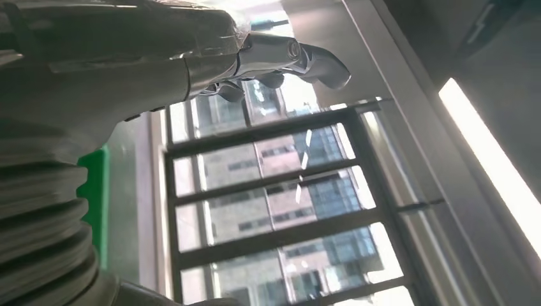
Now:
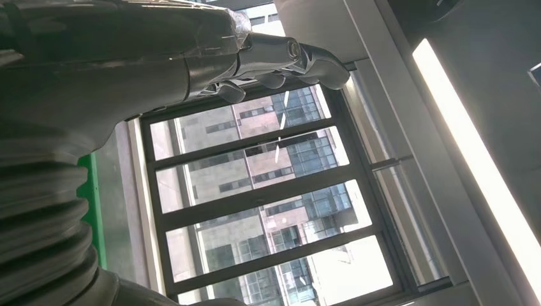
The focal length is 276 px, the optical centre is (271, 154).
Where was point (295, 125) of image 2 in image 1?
[317, 165]
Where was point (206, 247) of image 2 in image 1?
[222, 288]
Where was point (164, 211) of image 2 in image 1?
[181, 249]
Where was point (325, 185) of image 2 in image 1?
[347, 227]
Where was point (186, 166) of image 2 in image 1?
[207, 204]
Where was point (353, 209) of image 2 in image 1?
[378, 255]
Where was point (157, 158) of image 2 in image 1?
[179, 194]
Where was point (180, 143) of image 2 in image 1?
[202, 179]
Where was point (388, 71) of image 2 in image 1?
[413, 111]
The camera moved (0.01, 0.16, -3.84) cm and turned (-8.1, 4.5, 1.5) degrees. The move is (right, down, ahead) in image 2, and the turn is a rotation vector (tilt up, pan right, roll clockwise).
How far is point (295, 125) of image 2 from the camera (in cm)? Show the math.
Match in image 1: (317, 165)
Lens distortion: small
Without the rotation = (317, 165) rotated by (8.1, -4.5, -1.5) degrees = (295, 125)
Disparity in x = 295 - 295 = 0 px, too small to triangulate
Depth ≈ 298.8 cm
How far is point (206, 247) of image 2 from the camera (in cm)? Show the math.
Match in image 1: (222, 288)
Lens distortion: small
Without the rotation = (222, 288) rotated by (8.1, -4.5, -1.5) degrees = (206, 246)
Disparity in y = 246 - 247 = -1 px, too small to triangulate
Depth ≈ 268.1 cm
